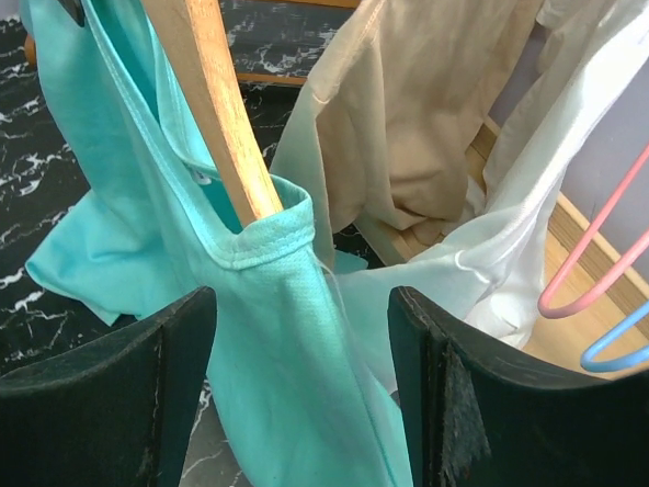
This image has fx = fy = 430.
farther from viewpoint point 86,138 vs point 430,126: point 430,126
point 463,145 camera range: 53.3cm
far object point 86,113 vs point 581,205: point 581,205
depth to point 151,453: 8.9cm
